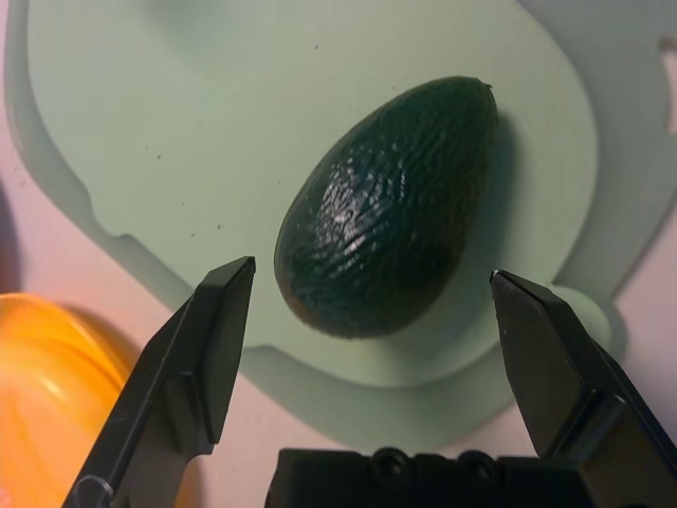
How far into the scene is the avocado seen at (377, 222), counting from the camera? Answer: Estimated at 11.8 centimeters.
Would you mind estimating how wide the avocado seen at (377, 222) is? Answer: Somewhere near 5.2 centimeters.
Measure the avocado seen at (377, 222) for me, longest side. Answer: About 9.4 centimeters, I think.
